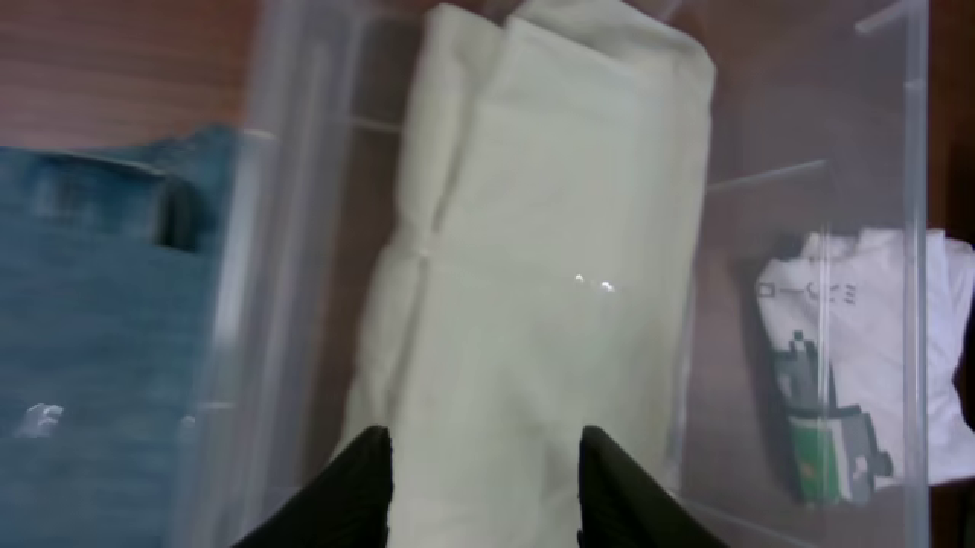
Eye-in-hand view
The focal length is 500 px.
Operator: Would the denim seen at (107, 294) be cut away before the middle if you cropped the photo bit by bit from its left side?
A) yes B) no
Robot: A
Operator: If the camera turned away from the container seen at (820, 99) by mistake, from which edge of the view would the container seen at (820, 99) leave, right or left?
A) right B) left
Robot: A
